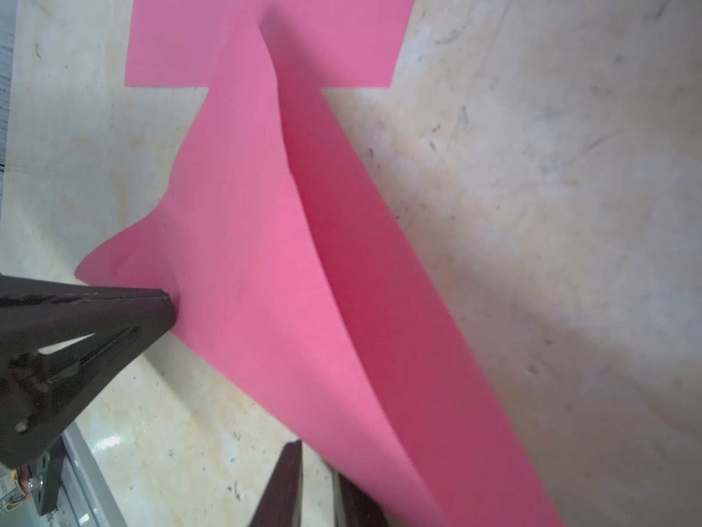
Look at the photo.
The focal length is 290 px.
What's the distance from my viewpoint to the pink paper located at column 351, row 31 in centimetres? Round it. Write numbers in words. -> nine centimetres
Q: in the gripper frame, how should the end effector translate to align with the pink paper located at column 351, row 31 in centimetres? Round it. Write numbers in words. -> one centimetre right / eleven centimetres up
